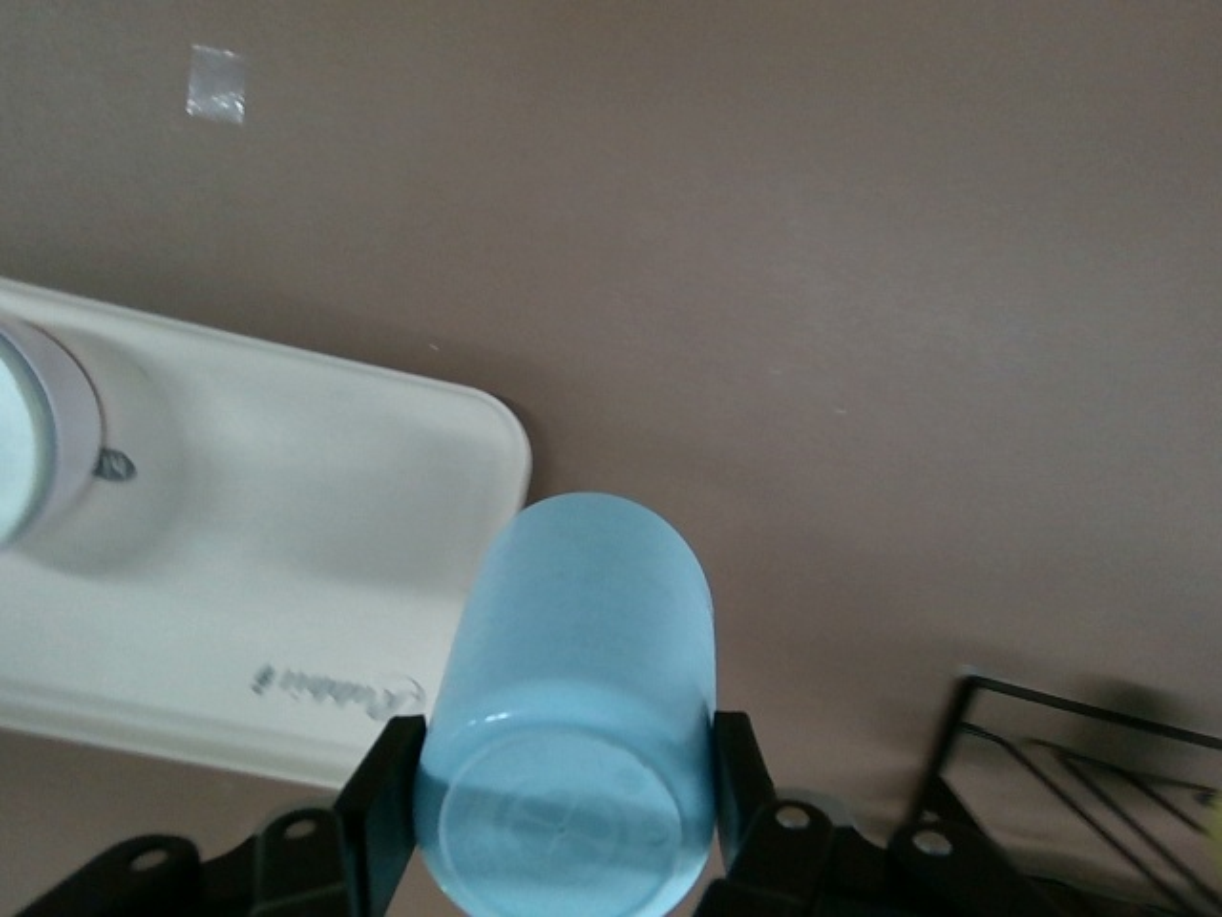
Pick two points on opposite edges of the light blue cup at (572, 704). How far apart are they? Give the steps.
Real size: about 5.6 cm
Edges: (435, 703), (712, 707)
Apparent size = sqrt((712 - 435)^2 + (707 - 703)^2) = 277 px
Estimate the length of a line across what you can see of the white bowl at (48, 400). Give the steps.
Real size: about 7.9 cm
Edges: (51, 339), (51, 518)
Apparent size = 518 - 339 = 179 px
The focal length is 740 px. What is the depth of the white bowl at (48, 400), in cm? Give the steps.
Distance = focal length * real size / apparent size = 740 * 7.9 / 179 = 32.7 cm
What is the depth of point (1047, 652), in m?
0.393
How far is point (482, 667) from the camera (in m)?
0.148
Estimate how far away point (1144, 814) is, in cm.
41.5
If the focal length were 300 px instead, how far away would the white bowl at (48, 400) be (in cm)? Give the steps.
Distance = focal length * real size / apparent size = 300 * 7.9 / 179 = 13.2 cm
